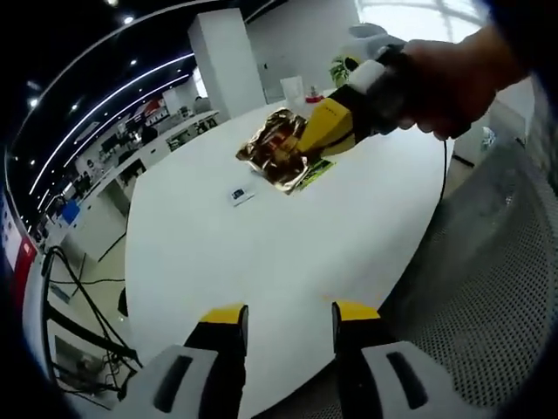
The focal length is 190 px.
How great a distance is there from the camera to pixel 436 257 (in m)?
0.17

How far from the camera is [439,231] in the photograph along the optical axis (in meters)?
0.19

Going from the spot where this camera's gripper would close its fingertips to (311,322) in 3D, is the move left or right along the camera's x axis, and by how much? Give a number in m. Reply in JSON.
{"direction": "right", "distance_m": 0.027}

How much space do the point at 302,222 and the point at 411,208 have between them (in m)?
0.17

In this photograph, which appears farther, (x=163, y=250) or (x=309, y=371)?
(x=163, y=250)

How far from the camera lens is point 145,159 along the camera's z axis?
5.298 feet

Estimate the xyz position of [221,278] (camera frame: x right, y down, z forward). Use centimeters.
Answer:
(-8.7, 7.5, 22.5)

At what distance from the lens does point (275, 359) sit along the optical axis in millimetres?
143

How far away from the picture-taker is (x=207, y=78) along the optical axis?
2.02 m

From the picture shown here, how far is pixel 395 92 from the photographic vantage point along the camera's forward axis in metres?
0.10

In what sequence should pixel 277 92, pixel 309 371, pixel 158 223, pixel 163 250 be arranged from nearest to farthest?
pixel 309 371, pixel 163 250, pixel 158 223, pixel 277 92

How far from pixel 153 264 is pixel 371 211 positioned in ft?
1.25

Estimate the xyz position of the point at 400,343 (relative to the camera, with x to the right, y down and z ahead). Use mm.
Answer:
(44, 48, 50)

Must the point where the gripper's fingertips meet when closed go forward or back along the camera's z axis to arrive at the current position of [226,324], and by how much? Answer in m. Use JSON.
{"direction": "back", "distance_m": 0.044}

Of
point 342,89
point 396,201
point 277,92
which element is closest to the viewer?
point 342,89

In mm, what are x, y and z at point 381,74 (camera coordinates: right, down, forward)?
(68, -106, 89)

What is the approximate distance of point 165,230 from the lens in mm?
333

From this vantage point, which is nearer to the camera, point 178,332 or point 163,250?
point 178,332

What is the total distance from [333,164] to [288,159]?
25.1 cm

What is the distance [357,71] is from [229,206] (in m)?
0.30

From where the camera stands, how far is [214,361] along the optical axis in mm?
51

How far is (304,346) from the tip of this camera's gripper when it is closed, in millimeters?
77

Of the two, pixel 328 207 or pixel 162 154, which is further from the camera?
pixel 162 154

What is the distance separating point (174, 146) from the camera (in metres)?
3.53

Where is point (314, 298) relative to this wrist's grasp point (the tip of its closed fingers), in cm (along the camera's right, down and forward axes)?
(3.1, 3.3, 5.9)

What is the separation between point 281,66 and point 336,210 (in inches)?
133.64

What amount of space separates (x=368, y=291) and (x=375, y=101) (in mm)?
178
